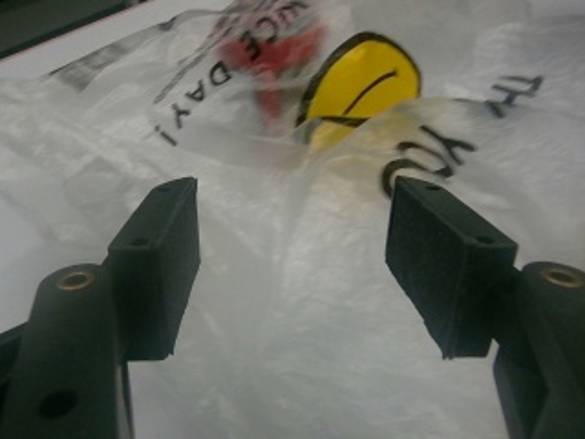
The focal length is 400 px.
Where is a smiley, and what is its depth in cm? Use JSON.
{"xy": [361, 85], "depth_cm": 23.5}
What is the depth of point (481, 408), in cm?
14.5
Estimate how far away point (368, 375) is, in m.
0.162
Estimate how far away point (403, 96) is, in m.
0.248
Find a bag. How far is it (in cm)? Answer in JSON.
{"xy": [320, 302], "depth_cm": 18.4}
